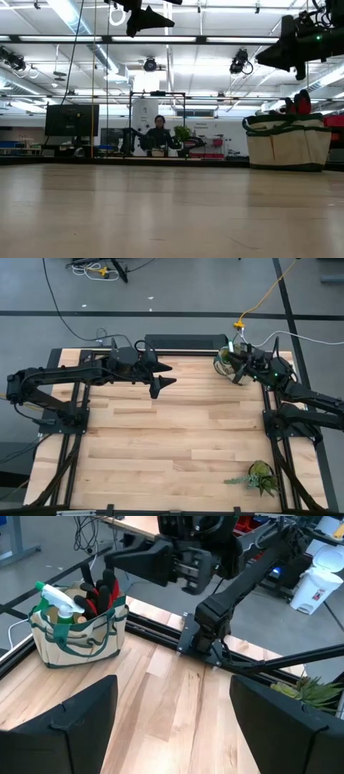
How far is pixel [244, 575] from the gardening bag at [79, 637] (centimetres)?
41.3
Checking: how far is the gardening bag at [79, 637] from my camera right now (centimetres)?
42.2
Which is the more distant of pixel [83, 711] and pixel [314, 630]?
pixel [314, 630]
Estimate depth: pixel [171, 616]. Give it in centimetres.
78.0
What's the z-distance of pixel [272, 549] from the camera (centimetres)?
56.2
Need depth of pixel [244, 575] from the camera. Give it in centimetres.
57.9
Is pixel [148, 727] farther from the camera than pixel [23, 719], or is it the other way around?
pixel [148, 727]
